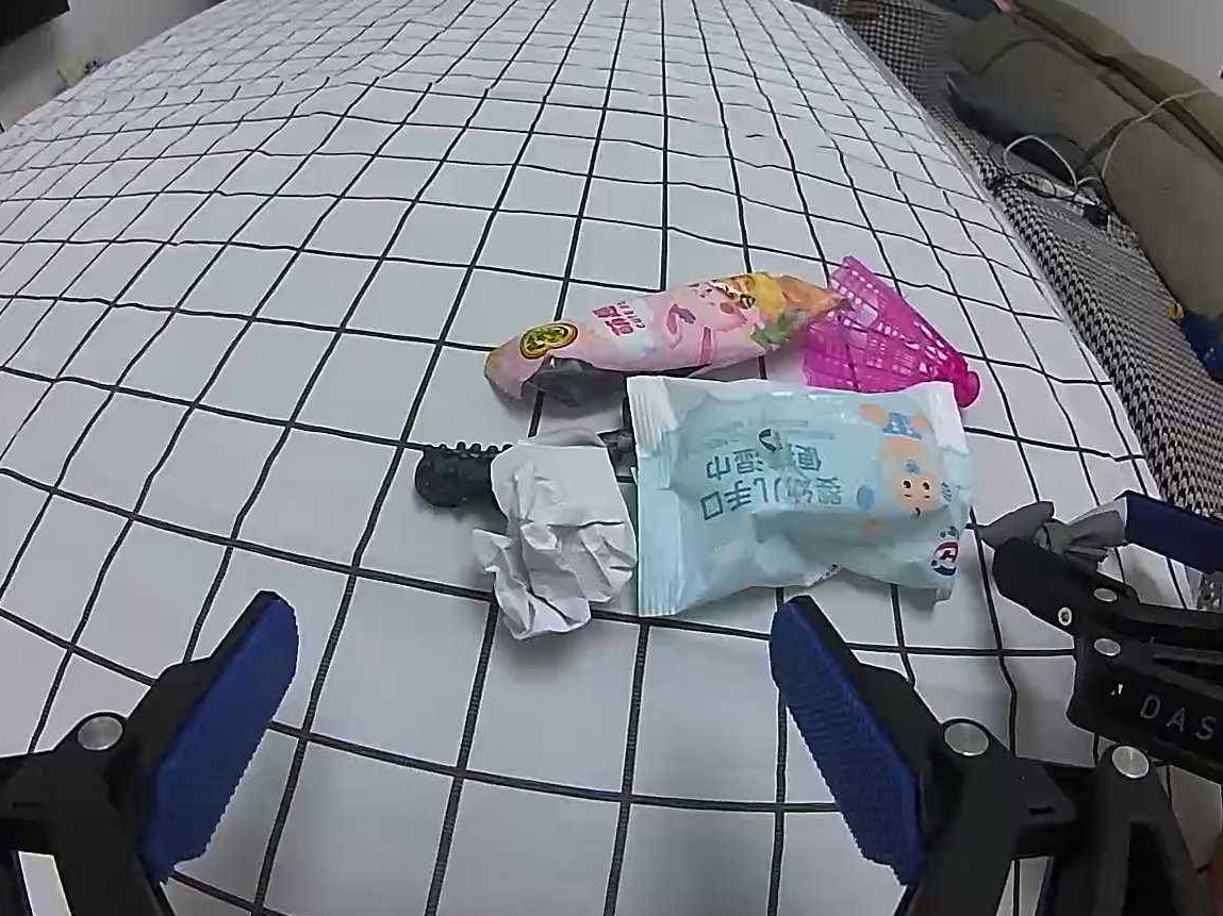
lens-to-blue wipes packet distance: 15.7 cm
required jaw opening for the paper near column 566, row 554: 3.7 cm
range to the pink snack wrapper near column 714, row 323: 21.6 cm
